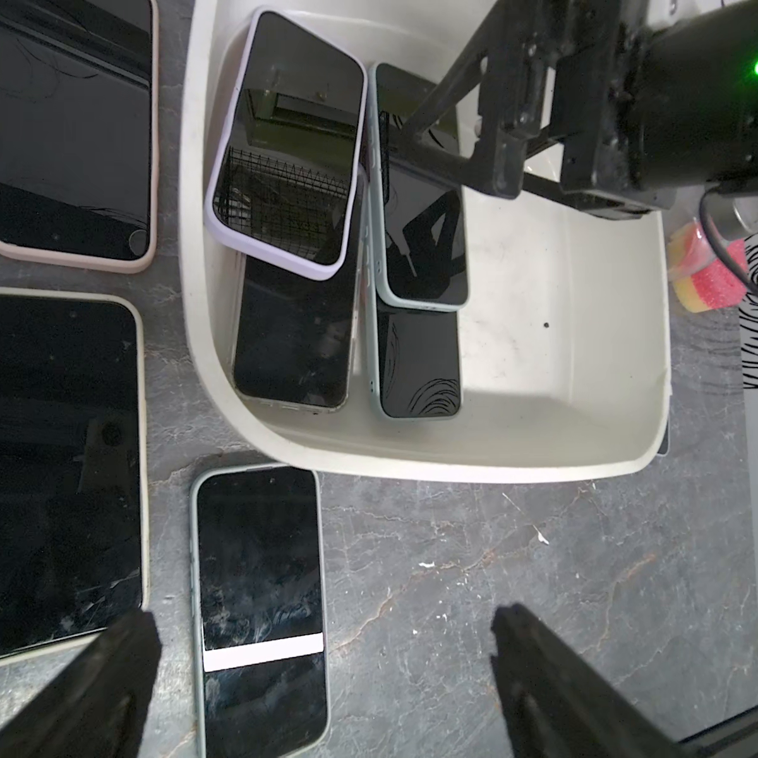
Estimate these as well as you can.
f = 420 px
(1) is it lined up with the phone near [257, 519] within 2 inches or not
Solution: No
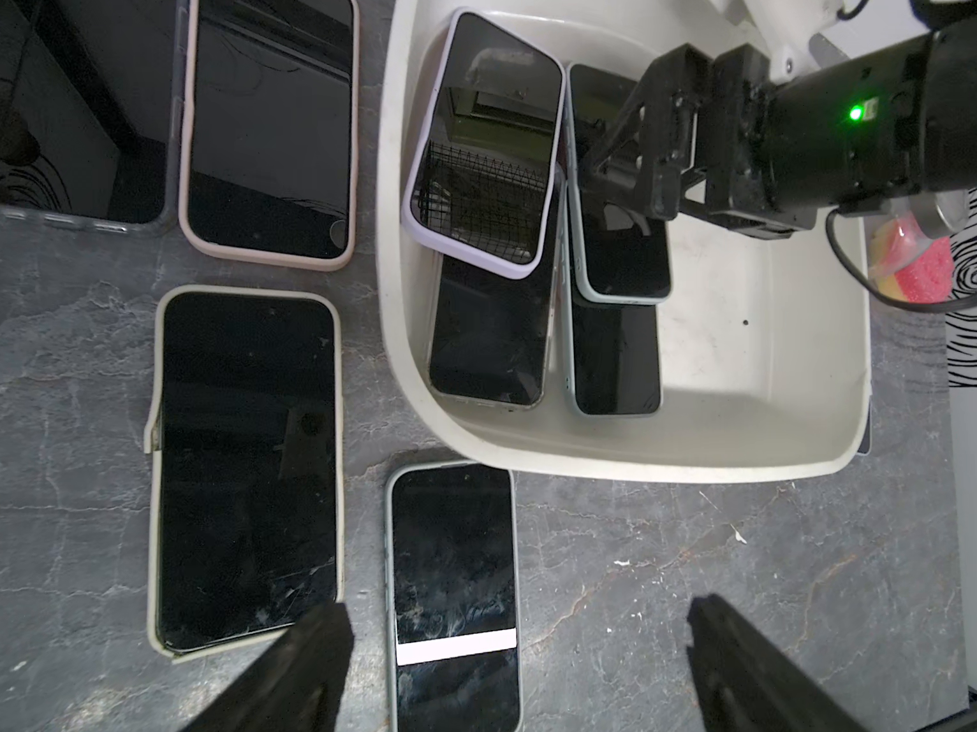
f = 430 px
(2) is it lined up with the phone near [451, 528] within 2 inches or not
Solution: No
